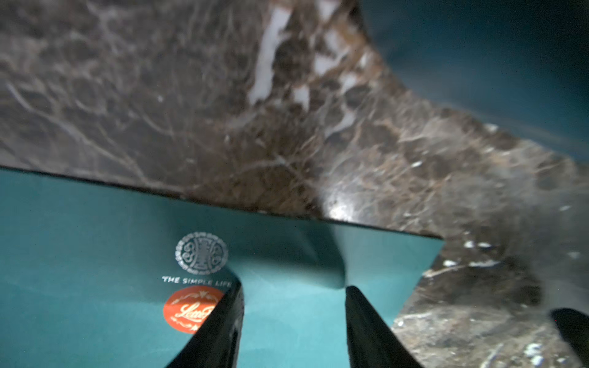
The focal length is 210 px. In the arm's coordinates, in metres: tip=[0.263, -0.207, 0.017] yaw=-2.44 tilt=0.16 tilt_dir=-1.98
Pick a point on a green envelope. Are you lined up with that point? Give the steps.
Green envelope: at (101, 249)
Going straight down, the gripper lands at: (288, 288)
Gap right in the image: about -0.073 m
Gap up in the image: about 0.029 m
Image right, in the arm's axes = (cos(yaw), sin(yaw)) = (cos(-2.44), sin(-2.44)) = (-0.764, -0.645)
Image up, in the arm's axes = (-sin(yaw), cos(yaw)) = (0.645, -0.764)
Move = gap right * image right + gap up * image up = -0.073 * (-0.764, -0.645) + 0.029 * (0.645, -0.764) = (0.074, 0.025) m
New position = tip + move = (0.263, -0.207) + (0.074, 0.025) = (0.337, -0.182) m
Length of the move = sqrt(0.074^2 + 0.025^2) = 0.078 m
Lined up (within 0.02 m)? 0.078 >= 0.02, so no
